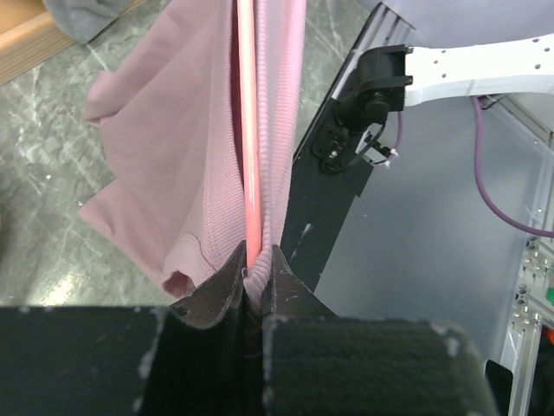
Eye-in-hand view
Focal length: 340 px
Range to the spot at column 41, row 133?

Roughly 41.8 cm.

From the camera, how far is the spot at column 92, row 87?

It's 42.7 cm away.

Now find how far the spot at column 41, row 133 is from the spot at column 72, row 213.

The distance is about 10.9 cm.

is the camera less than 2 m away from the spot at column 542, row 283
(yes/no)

Yes.

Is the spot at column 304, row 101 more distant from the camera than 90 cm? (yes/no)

No.

